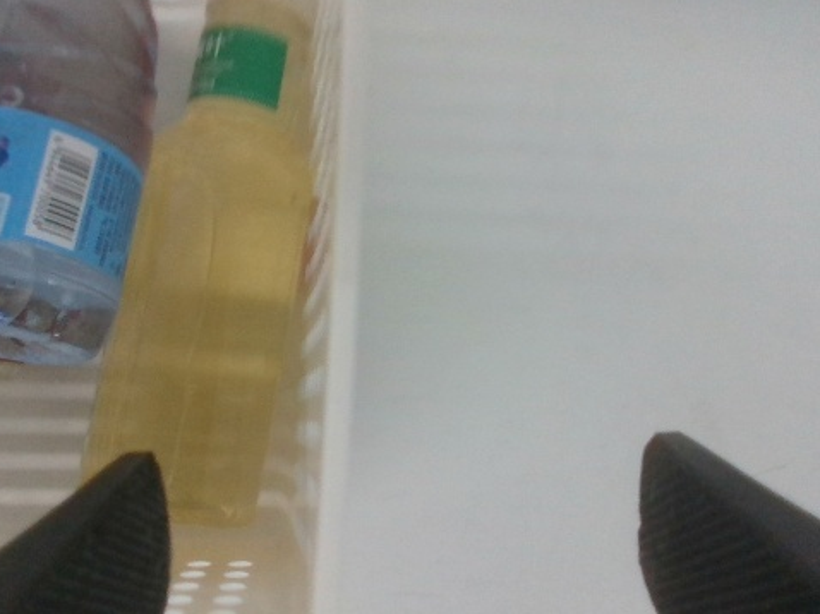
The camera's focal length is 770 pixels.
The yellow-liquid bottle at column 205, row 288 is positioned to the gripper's left.
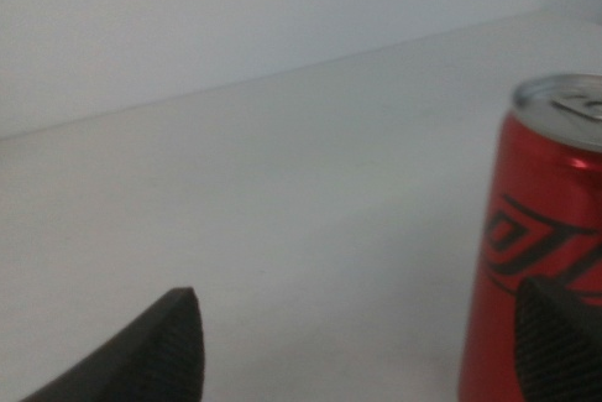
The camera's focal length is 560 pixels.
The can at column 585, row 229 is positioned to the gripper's right.
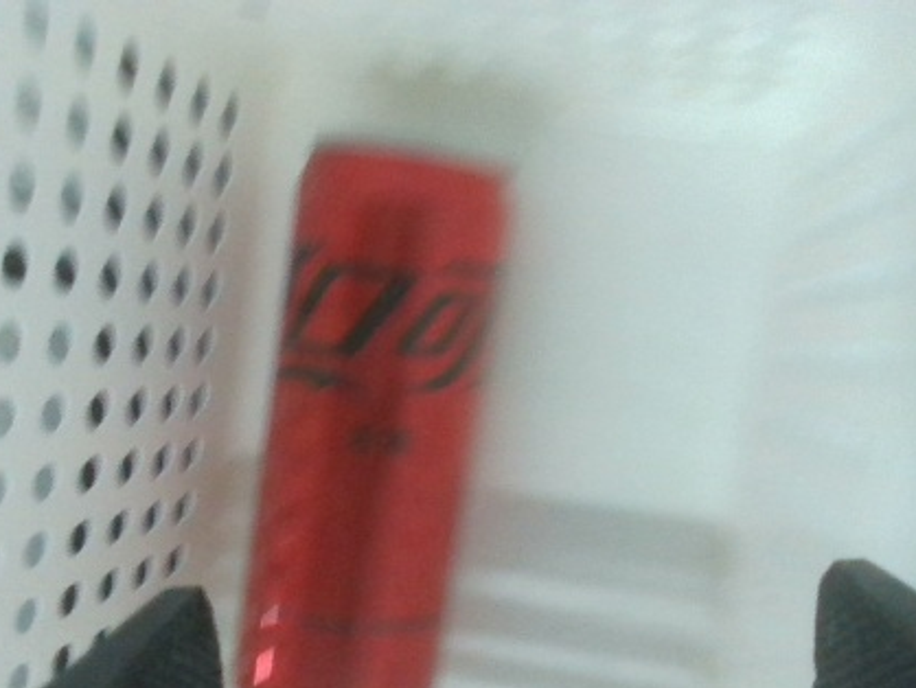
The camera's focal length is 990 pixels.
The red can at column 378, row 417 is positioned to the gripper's left.
